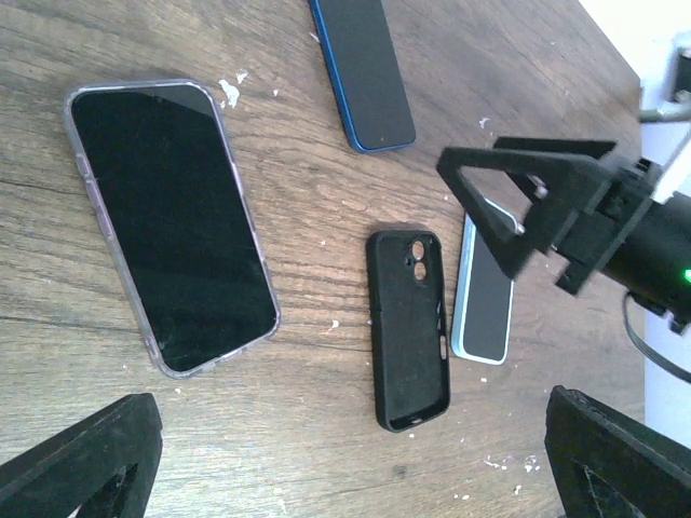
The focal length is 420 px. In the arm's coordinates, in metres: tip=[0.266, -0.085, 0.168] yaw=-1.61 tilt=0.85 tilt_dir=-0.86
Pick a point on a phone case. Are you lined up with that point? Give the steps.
Phone case: pixel (406, 304)
Spot straight below the gripper: (161, 357)
Offset right in the image ≈ 0.184 m
Offset up in the image ≈ 0.025 m
Image right, in the arm's axes = (cos(yaw), sin(yaw)) = (cos(-1.61), sin(-1.61)) = (-0.039, -0.999)
Image up, in the arm's axes = (-sin(yaw), cos(yaw)) = (0.999, -0.039)
Move = offset right * image right + offset up * image up = 0.184 * (-0.039, -0.999) + 0.025 * (0.999, -0.039) = (0.018, -0.185) m
New position = tip + move = (0.266, -0.085) + (0.018, -0.185) = (0.284, -0.270) m
Length of the move = sqrt(0.018^2 + (-0.185)^2) = 0.186 m
Lined up (within 0.02 m)? 0.186 >= 0.02, so no
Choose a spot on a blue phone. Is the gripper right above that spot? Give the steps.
Blue phone: pixel (356, 42)
Spot straight below the gripper: (161, 357)
Offset right in the image ≈ 0.130 m
Offset up in the image ≈ 0.220 m
Image right, in the arm's axes = (cos(yaw), sin(yaw)) = (cos(-1.61), sin(-1.61)) = (-0.039, -0.999)
Image up, in the arm's axes = (-sin(yaw), cos(yaw)) = (0.999, -0.039)
Move = offset right * image right + offset up * image up = 0.130 * (-0.039, -0.999) + 0.220 * (0.999, -0.039) = (0.215, -0.138) m
New position = tip + move = (0.266, -0.085) + (0.215, -0.138) = (0.481, -0.223) m
Length of the move = sqrt(0.215^2 + (-0.138)^2) = 0.255 m
Lined up (within 0.02 m)? 0.255 >= 0.02, so no
